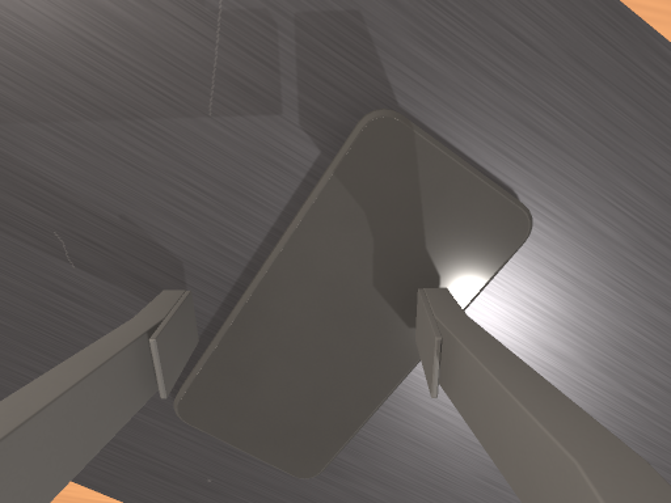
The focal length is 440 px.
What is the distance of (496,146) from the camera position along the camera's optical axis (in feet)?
0.480

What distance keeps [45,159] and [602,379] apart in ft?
0.737

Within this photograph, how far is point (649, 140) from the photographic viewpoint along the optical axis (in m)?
0.146

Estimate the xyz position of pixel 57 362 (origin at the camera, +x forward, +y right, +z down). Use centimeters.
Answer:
(17.7, -11.2, 4.4)

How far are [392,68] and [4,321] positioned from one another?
6.74 inches

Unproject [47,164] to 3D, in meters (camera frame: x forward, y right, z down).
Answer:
(0.148, -0.097, -0.029)

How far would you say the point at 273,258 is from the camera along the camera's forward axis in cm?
15.2

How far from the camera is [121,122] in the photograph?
14.4 cm

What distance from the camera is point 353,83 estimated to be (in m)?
0.139

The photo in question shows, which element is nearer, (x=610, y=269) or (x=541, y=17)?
(x=541, y=17)

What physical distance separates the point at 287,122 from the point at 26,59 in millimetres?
82

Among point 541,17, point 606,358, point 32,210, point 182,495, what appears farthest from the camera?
point 182,495

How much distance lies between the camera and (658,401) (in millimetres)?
184

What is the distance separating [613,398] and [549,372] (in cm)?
3.2

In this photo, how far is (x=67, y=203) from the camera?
0.153 metres

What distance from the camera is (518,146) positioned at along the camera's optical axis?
0.480 feet

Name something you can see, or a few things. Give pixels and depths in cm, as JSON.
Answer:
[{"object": "phone", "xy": [349, 295], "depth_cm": 15.7}]

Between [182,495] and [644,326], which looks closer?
[644,326]
